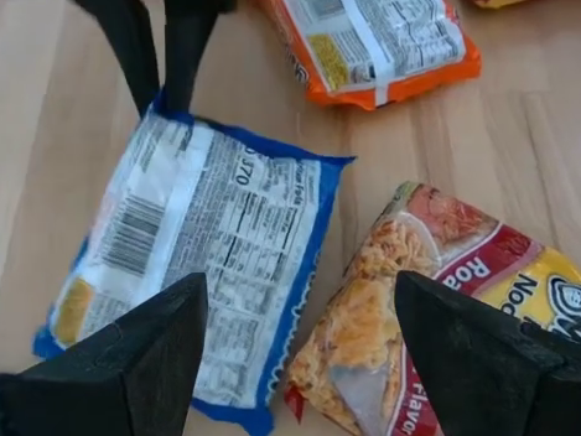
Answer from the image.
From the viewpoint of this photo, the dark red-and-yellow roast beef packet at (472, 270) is 182 mm away.
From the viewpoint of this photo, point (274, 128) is 246 mm away.
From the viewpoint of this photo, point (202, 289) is 96 mm away.
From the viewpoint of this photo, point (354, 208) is 229 mm away.
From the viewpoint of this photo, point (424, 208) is 197 mm away.
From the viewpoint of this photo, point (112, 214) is 157 mm away.
